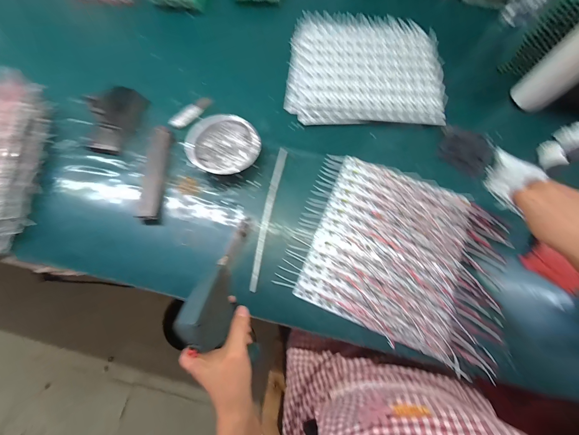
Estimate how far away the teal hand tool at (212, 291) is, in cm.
32.5
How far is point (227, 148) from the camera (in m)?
0.47
